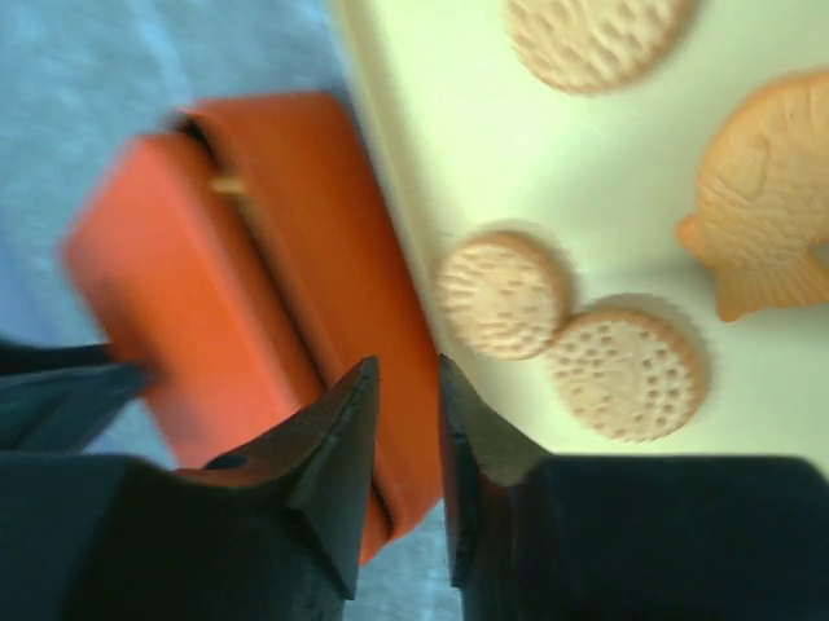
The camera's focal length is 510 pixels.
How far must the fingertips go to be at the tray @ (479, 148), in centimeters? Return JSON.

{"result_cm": 8.3}

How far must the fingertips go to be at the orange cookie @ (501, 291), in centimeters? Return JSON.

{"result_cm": 5.2}

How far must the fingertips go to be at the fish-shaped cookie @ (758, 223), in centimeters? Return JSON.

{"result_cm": 9.9}

